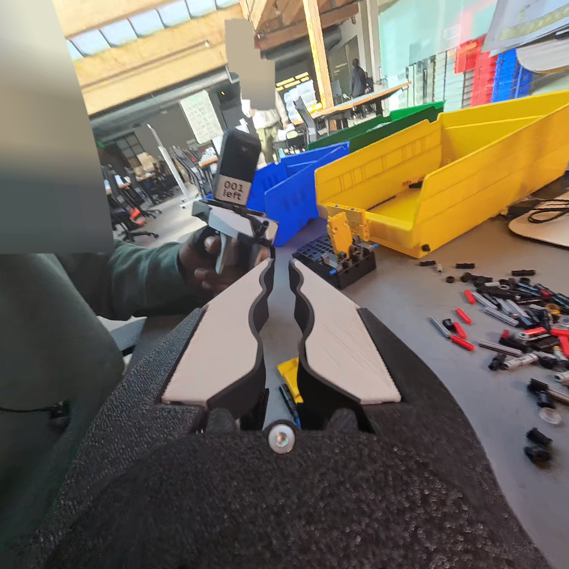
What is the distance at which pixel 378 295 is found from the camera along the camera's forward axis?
0.870ft

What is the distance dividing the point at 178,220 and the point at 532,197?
4.446 m

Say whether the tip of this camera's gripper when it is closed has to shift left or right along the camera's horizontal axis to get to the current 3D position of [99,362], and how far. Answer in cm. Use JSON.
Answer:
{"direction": "left", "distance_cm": 19.6}

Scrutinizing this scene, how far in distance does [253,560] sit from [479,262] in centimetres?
31.5

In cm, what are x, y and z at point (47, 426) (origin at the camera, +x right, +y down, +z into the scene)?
(-19.0, 11.4, 19.2)

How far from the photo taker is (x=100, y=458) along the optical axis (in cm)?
5.2

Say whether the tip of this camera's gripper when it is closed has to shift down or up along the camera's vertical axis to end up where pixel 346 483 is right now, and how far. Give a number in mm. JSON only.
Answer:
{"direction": "down", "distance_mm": 52}

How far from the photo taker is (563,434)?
13.3 centimetres

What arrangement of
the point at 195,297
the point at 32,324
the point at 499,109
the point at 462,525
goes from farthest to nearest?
the point at 499,109 > the point at 195,297 > the point at 32,324 > the point at 462,525

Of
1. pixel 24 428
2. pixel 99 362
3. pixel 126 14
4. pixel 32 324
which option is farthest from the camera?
pixel 126 14

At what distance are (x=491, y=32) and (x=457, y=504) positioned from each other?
0.421 meters

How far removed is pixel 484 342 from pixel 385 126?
54.7cm

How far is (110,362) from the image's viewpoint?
0.881 ft

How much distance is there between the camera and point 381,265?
1.007 ft

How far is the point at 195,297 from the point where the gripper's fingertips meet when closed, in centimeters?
22.9

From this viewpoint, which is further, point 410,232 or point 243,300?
point 410,232

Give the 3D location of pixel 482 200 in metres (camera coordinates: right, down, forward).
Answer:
(0.233, -0.099, 0.281)

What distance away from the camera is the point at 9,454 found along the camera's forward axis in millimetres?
170

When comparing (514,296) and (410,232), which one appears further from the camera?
(410,232)

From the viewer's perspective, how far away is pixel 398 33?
4333mm

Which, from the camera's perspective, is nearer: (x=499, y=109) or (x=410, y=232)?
(x=410, y=232)

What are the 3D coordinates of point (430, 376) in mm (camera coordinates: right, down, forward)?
(42, 27, 69)

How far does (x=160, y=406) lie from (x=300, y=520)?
0.041m

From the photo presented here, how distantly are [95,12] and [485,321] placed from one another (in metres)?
5.692

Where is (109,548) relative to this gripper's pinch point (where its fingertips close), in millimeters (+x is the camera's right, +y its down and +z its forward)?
(-28, 56, -115)

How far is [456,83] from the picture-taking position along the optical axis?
3.976 meters

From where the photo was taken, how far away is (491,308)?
0.204m
